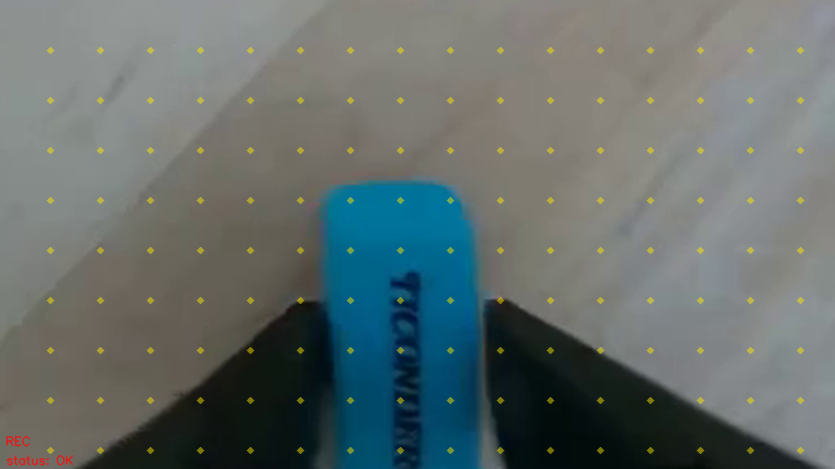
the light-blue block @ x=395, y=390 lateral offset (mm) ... left by 2
